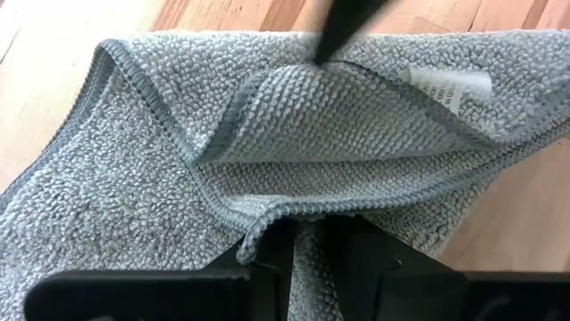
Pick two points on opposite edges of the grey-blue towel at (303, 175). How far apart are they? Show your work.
True size ~ 17.2 cm
Edges: (19, 176), (497, 175)
Size in pixels = sqrt((497 - 19)**2 + (176 - 175)**2) = 478 px
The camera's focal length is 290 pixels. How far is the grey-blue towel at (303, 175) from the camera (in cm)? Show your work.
Distance from the camera = focal length * true size / size in pixels = 290 * 17.2 / 478 = 10.4 cm
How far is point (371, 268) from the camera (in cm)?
6.1
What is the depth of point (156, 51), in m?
0.102
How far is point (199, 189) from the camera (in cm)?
10.3
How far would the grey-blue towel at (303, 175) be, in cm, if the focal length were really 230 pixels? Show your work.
Distance from the camera = focal length * true size / size in pixels = 230 * 17.2 / 478 = 8.3 cm
